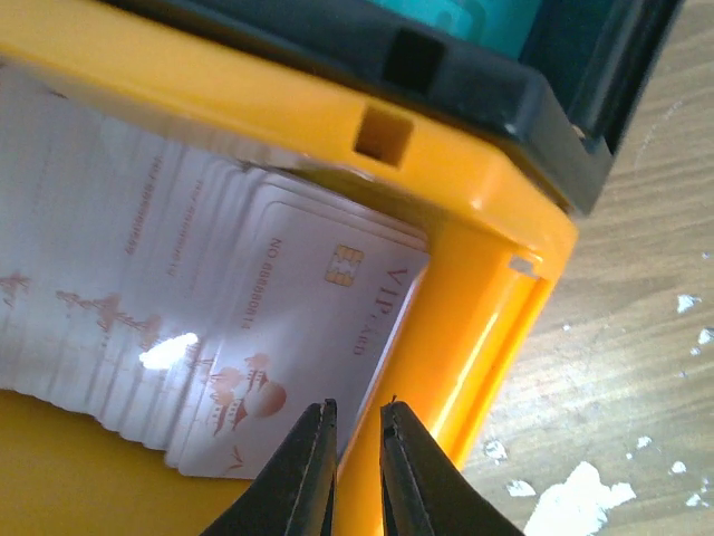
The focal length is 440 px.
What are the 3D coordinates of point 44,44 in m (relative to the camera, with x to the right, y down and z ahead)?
(-0.042, -0.031, 0.059)

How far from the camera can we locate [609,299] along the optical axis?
14.6 cm

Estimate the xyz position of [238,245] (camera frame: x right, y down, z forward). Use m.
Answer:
(-0.030, -0.007, 0.114)

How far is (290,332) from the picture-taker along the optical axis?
120 mm

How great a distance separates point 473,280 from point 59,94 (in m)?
0.11

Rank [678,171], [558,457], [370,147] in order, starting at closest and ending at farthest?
[370,147], [678,171], [558,457]

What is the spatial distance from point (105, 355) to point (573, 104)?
0.436 feet

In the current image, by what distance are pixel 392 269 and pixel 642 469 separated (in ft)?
0.42

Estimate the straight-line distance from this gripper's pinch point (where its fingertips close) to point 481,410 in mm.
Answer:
36

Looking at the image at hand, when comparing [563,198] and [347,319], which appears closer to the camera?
[563,198]

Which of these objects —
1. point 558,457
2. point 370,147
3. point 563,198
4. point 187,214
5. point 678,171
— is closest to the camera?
point 370,147

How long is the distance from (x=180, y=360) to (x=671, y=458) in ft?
0.57

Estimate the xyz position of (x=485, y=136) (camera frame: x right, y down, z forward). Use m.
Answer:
(0.018, -0.018, 0.059)

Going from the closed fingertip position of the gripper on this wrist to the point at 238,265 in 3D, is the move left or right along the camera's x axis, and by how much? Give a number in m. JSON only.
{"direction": "left", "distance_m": 0.031}

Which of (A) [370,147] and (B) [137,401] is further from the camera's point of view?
(B) [137,401]

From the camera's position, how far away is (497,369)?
11.0 centimetres

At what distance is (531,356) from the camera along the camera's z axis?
0.15 m

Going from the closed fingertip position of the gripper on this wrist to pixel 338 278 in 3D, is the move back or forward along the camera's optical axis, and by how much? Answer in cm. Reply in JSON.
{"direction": "forward", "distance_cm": 2.2}

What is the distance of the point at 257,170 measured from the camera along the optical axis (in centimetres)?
10.9

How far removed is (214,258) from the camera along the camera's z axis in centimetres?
11.5

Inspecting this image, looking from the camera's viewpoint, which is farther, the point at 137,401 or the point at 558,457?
the point at 558,457

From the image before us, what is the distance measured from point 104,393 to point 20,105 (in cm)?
7.9

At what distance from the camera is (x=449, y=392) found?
100 millimetres

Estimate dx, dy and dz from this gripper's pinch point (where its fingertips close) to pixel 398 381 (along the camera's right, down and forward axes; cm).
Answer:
(1.0, -0.7, 1.6)

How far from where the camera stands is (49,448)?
11.8 centimetres

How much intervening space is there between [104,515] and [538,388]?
136 mm

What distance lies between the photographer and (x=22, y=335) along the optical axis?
0.401ft
